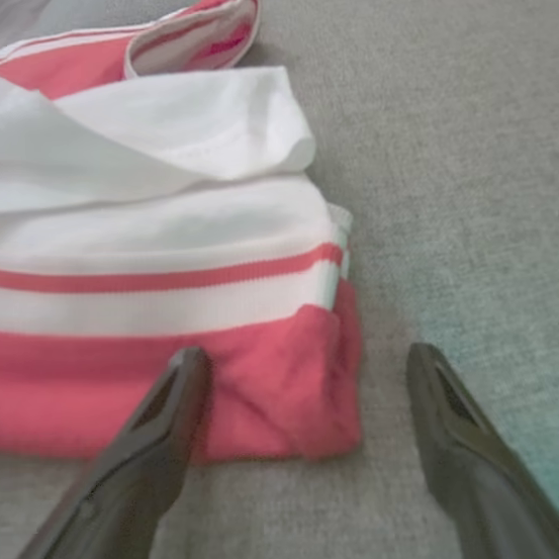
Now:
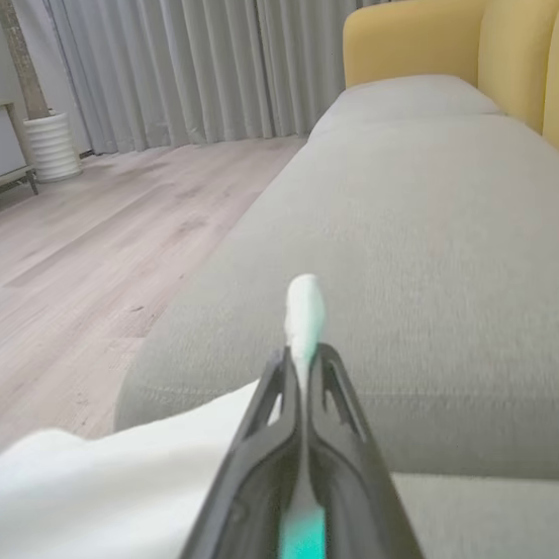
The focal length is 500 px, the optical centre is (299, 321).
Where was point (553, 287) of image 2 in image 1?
out of view
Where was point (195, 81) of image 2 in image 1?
out of view
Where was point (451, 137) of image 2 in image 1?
out of view
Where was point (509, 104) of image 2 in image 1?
out of view
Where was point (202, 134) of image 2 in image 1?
out of view
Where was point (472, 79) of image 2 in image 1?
out of view
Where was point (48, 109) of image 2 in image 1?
out of view
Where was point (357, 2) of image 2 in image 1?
out of view
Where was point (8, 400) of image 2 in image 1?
out of view
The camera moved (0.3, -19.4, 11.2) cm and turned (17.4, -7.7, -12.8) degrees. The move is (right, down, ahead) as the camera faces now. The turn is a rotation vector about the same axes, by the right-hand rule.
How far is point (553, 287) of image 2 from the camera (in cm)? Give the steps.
Same point in image 1: out of view, so can't triangulate
Depth ≈ 43.0 cm
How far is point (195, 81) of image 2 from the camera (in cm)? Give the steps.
Same point in image 1: out of view, so can't triangulate
Depth ≈ 332.4 cm
